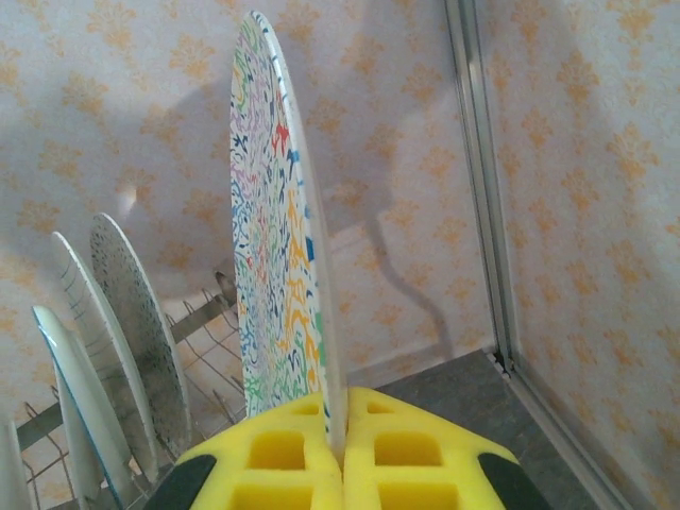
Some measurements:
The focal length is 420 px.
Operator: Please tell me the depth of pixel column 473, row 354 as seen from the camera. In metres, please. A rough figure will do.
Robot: Estimated at 0.83 metres.
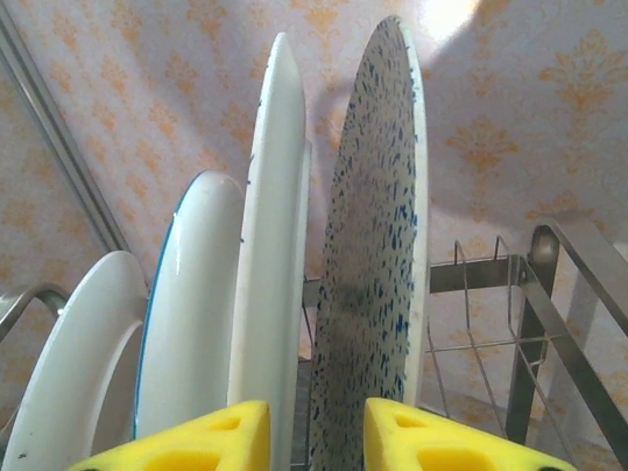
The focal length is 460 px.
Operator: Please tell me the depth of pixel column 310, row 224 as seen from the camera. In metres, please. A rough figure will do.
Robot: Estimated at 0.57 metres.
